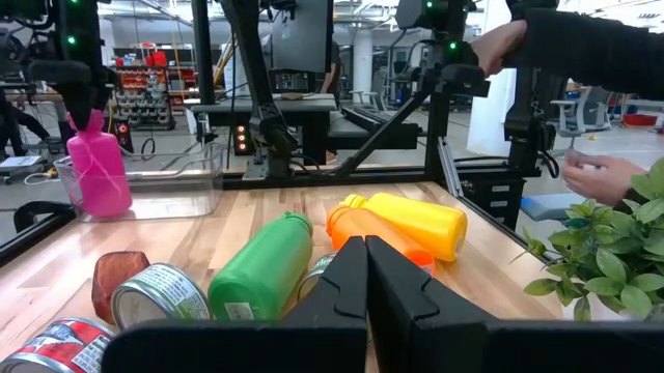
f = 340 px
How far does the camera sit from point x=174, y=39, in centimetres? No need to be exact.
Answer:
405
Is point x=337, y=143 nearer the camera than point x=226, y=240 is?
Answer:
No.
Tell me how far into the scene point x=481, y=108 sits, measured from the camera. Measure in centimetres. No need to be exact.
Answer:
358
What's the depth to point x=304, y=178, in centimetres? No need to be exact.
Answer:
77
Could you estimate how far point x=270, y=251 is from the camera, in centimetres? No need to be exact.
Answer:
35
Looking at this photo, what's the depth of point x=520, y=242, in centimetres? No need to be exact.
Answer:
51
